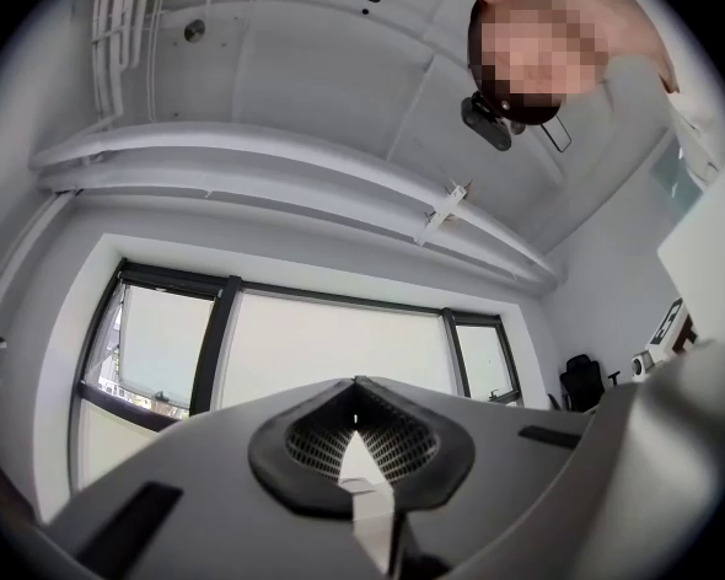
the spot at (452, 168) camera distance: 185 centimetres
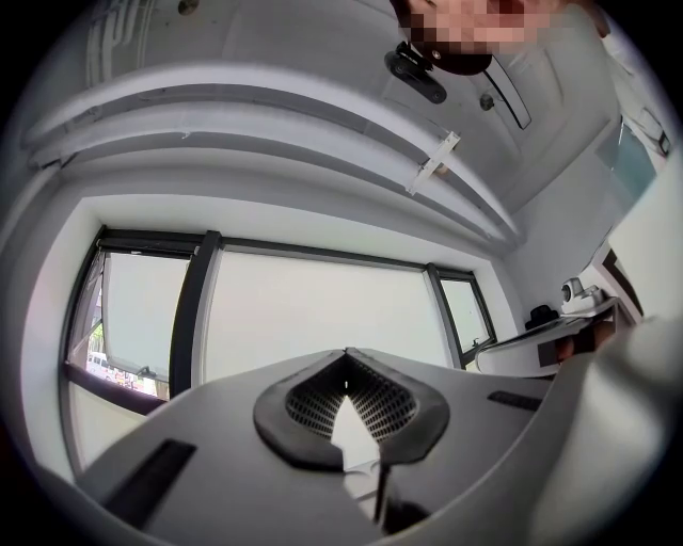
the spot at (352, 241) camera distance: 99 centimetres
